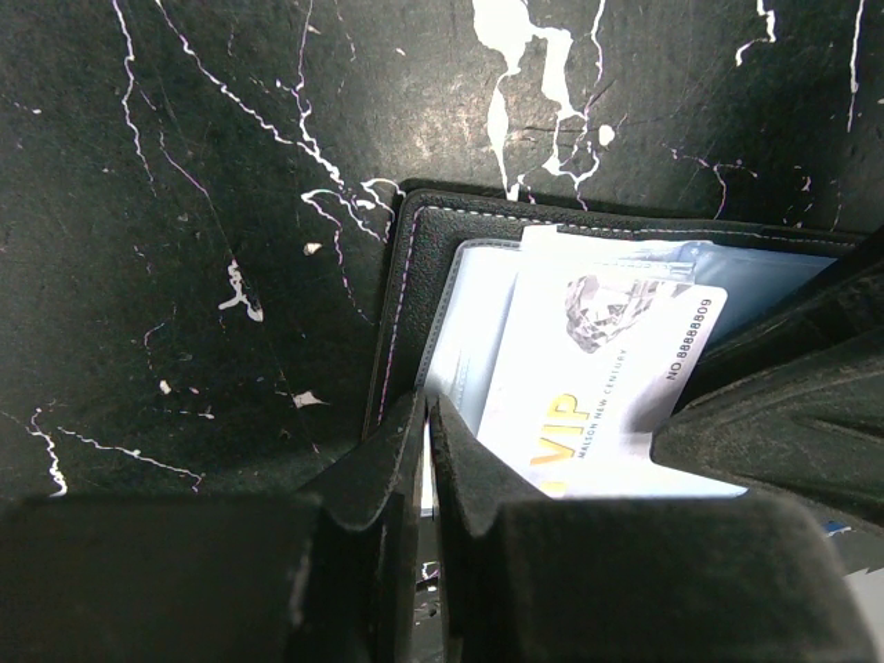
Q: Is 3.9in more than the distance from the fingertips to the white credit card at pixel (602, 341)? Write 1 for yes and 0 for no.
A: 1
